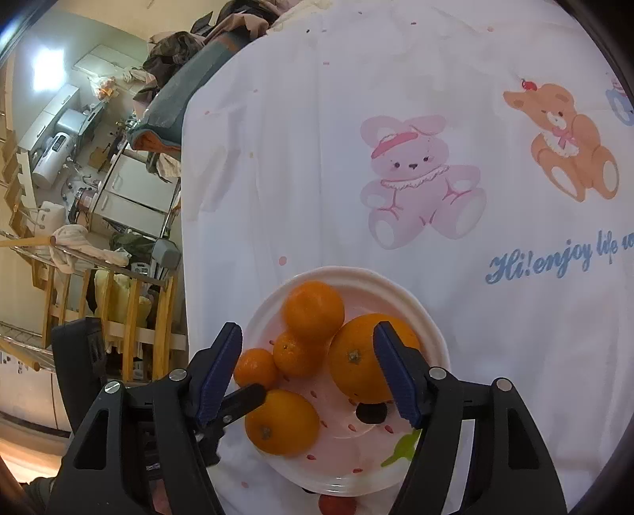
| depth to pixel <278, 231> | 0.273 m |
| nearer item, pixel <415, 178> vs pixel <276, 435> | pixel <276, 435> |
| camera-to-pixel <490, 141> distance | 0.145 m |
| nearer of pixel <196, 205> and pixel <267, 447> | pixel <267, 447> |
| depth to pixel <412, 158> | 0.196 m |
